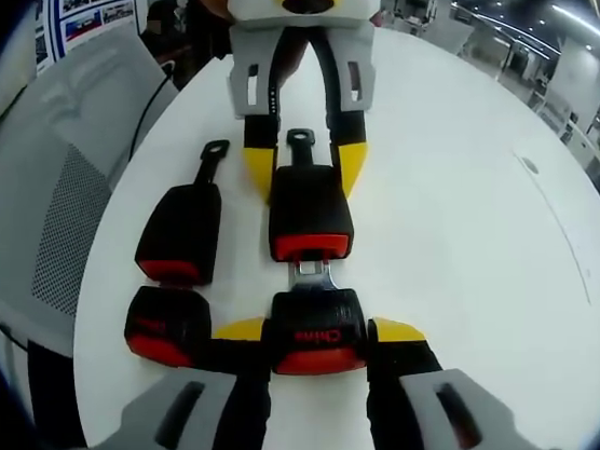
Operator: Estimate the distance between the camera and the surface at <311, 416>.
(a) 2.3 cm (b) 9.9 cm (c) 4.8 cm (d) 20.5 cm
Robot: b
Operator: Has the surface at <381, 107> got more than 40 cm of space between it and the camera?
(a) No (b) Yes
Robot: a
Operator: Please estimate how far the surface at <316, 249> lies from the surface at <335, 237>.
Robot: 1.4 cm
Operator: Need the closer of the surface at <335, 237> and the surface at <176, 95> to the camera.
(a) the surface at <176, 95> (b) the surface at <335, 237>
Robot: b
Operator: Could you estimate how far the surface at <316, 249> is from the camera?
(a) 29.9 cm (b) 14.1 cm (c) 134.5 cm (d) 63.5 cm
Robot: b
